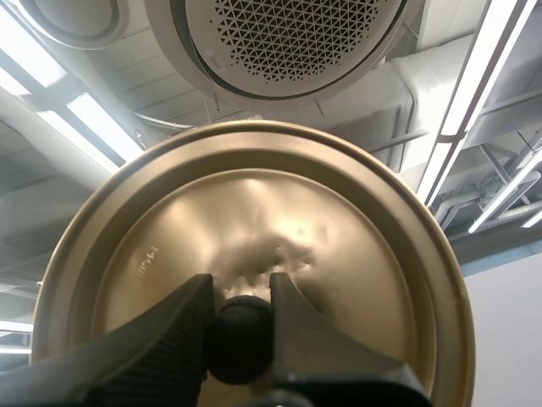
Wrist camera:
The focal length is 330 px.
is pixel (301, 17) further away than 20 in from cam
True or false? true
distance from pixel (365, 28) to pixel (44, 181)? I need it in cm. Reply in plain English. Pixel (365, 28) and pixel (44, 181) are 253.8 cm apart.
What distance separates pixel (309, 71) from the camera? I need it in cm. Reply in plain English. In this image, the depth of pixel (309, 71) is roughly 134.3 cm.
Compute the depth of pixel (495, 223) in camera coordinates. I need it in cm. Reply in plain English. Pixel (495, 223) is at a depth of 446.5 cm.
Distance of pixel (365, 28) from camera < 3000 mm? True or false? true
